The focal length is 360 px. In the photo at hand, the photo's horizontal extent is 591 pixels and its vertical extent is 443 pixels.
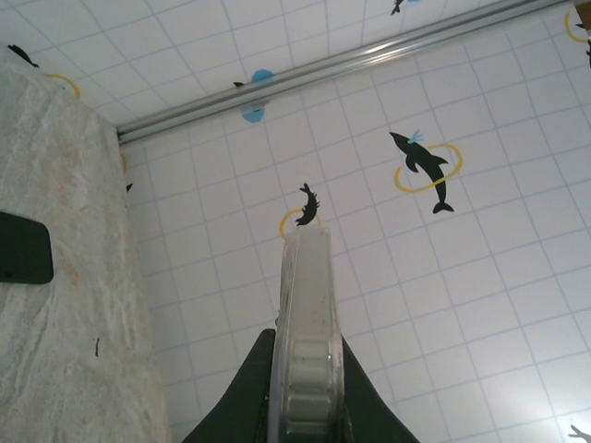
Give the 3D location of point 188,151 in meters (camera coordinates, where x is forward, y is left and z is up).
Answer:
(0.750, 0.219, 0.148)

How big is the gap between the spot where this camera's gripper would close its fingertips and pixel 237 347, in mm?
615

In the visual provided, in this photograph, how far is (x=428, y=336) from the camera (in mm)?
640

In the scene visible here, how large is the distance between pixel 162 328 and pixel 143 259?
140 millimetres

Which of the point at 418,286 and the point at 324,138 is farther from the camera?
the point at 324,138

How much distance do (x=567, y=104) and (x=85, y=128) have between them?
2.872 feet

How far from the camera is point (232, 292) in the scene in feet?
2.259

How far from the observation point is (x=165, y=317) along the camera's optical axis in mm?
691

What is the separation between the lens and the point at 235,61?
0.660m

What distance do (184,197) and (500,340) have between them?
2.122 ft

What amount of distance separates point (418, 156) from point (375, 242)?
7.39 inches

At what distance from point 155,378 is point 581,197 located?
0.810 metres

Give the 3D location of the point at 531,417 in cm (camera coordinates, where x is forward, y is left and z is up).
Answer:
(60.2, -39.9, -32.7)

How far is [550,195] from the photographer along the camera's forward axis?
2.163 feet

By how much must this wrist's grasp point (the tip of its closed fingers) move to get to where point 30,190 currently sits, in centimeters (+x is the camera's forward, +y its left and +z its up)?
(34.2, 32.4, 7.3)

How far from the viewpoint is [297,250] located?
92mm

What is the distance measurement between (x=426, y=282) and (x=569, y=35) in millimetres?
566

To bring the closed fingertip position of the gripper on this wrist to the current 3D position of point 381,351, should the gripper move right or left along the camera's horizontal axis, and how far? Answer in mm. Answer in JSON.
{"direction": "right", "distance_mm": 155}

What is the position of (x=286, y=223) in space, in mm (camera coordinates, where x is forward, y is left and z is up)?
(702, 15, -1)

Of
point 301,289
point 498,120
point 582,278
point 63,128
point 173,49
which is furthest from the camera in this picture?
point 498,120

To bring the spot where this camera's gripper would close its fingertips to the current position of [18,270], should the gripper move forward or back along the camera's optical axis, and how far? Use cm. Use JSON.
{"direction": "forward", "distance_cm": 27.9}

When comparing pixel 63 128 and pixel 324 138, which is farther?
pixel 324 138

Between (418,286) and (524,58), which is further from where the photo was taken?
(524,58)

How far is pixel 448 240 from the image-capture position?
66.5cm

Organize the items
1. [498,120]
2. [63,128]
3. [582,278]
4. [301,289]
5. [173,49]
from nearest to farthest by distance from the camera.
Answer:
[301,289] → [63,128] → [173,49] → [582,278] → [498,120]

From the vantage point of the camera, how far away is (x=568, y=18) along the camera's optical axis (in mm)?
711

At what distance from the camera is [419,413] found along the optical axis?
2.033 feet
